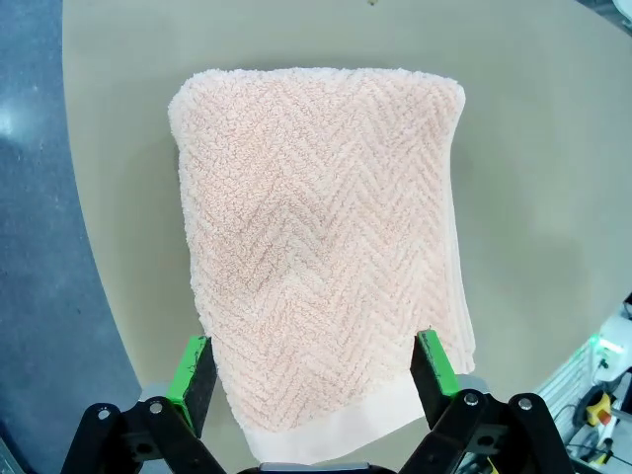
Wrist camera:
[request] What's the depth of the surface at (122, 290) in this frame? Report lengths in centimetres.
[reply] roughly 22.6 centimetres
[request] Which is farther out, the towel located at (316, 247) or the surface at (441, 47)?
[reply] the surface at (441, 47)
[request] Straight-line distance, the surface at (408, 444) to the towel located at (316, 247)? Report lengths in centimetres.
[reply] roughly 26.1 centimetres
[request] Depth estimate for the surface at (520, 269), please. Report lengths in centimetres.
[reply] roughly 37.2 centimetres
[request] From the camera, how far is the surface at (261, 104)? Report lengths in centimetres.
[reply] roughly 20.2 centimetres
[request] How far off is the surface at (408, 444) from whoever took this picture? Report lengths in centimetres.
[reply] roughly 33.6 centimetres
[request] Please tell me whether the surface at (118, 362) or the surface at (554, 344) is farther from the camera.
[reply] the surface at (118, 362)
